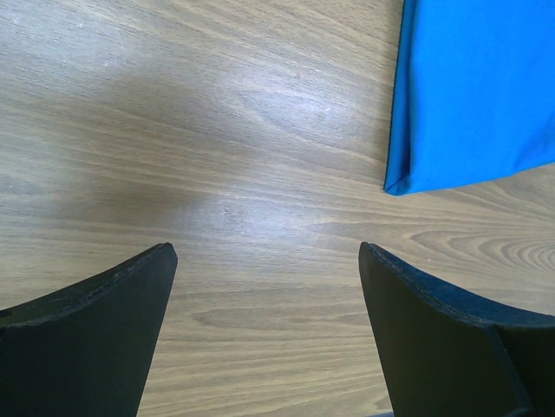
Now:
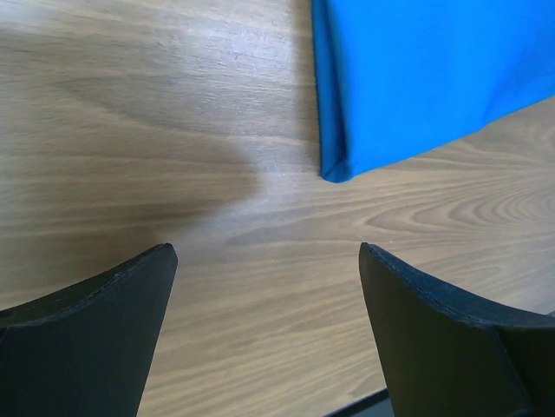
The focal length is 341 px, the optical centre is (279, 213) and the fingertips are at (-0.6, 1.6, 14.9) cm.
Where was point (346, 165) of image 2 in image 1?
[407, 181]
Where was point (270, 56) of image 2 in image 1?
[361, 94]
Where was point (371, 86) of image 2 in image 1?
[431, 126]
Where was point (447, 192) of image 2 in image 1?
[480, 227]
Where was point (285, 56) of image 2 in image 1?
[372, 96]
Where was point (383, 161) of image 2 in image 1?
[435, 183]
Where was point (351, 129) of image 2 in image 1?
[415, 152]
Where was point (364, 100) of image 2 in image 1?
[425, 135]
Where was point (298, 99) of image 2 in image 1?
[377, 128]
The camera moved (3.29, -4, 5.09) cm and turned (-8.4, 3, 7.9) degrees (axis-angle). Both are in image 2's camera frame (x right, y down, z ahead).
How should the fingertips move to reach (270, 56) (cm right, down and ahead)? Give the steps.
Same point in image 1: (361, 94)
Lens distortion: small
Corrected for the turn = (361, 94) rotated by (8.4, -3, -7.9) degrees = (326, 26)
Disparity in x = 326 - 270 = 56 px
Pixels from centre = 326 - 279 = 47 px
Depth = (focal length · move right - pixels from centre · move ahead) / disparity = (341 · 3.29 - 47 · 5.09) / 56 = (1121.89 - 239.23) / 56 = 882.66 / 56 = 15.8 cm
Right of the camera = (x - centre x) · depth / focal length = (270 - 279) · 15.8 / 341 = -0.4 cm
Down from the camera = (y - centre y) · depth / focal length = (56 - 213) · 15.8 / 341 = -7.3 cm
Offset = (right, down, depth) - fingertips = (-0.4, -7.3, 15.8) - (-0.6, 1.6, 14.9) = (0.2, -8.9, 0.9) cm
Would closing now pinch that exact spot? no
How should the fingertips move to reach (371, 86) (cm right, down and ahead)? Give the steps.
Same point in image 1: (431, 126)
Lens distortion: small
Corrected for the turn = (431, 126) rotated by (8.4, -3, -7.9) degrees = (400, 53)
Disparity in y = 53 - 86 = -33 px
Pixels from centre = 53 - 213 = -160 px
Depth = (focal length · move down - pixels from centre · move ahead) / disparity = (341 · (-4) - (-160) · 5.09) / (-33) = (-1364 - (-814.4)) / (-33) = -549.6 / (-33) = 16.7 cm
Right of the camera = (x - centre x) · depth / focal length = (371 - 279) · 16.7 / 341 = 4.5 cm
Down from the camera = (y - centre y) · depth / focal length = (86 - 213) · 16.7 / 341 = -6.2 cm
Offset = (right, down, depth) - fingertips = (4.5, -6.2, 16.7) - (-0.6, 1.6, 14.9) = (5.1, -7.8, 1.8) cm
Would closing now pinch that exact spot? no
